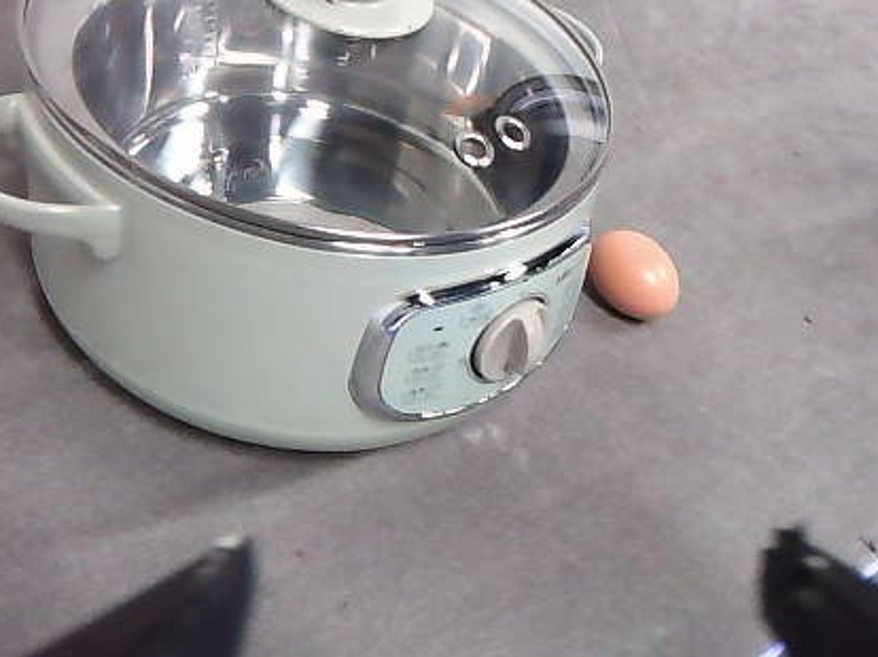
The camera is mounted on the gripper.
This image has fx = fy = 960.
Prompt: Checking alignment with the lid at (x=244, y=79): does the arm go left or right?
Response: Left.

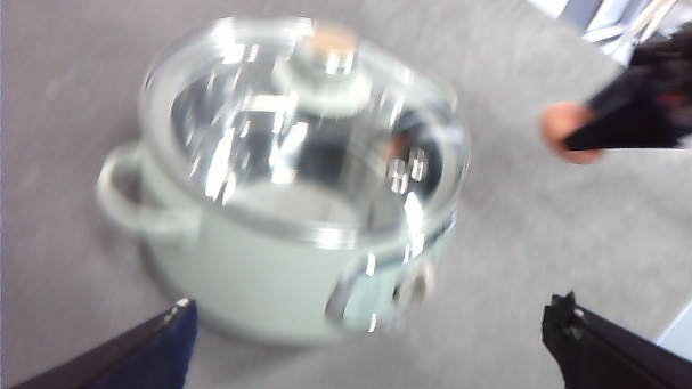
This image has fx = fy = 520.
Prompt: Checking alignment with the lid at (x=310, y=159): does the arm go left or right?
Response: Left.

